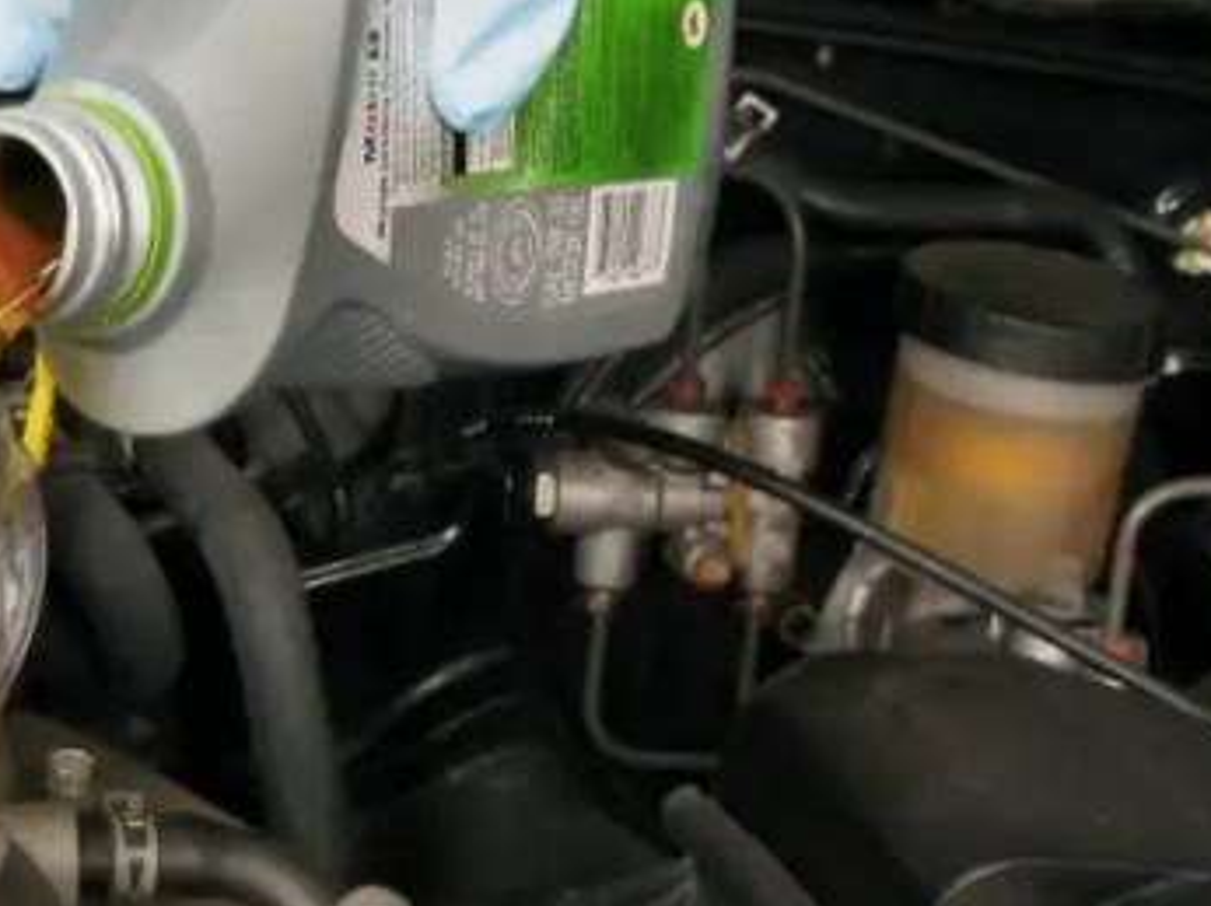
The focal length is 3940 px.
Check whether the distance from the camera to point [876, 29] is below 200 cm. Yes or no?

Yes.

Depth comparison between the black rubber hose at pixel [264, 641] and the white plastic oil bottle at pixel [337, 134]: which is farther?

The black rubber hose.

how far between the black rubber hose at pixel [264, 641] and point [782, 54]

About 31.5 cm, straight-line.

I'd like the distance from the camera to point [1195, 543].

Depth: 129.3 cm.

